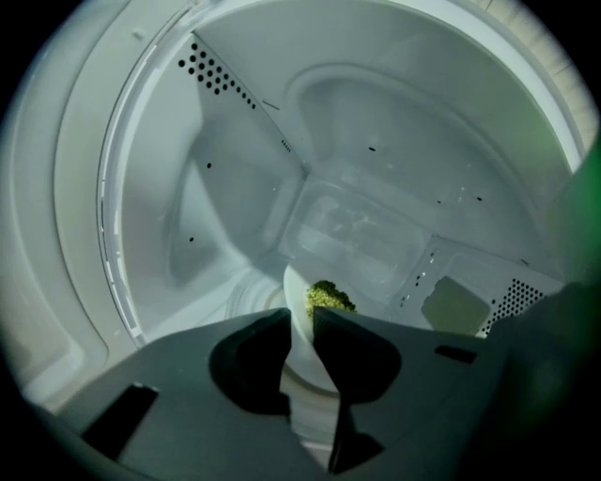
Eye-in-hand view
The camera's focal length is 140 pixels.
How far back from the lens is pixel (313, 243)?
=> roughly 27.3 centimetres
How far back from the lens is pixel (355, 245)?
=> roughly 26.1 centimetres
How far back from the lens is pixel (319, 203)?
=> roughly 25.7 centimetres
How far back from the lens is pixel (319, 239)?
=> roughly 27.0 centimetres
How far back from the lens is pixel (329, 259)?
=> roughly 27.3 centimetres
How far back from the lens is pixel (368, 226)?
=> roughly 24.9 centimetres
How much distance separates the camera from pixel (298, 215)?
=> roughly 26.5 centimetres
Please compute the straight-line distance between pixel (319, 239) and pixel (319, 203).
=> roughly 6.8 centimetres
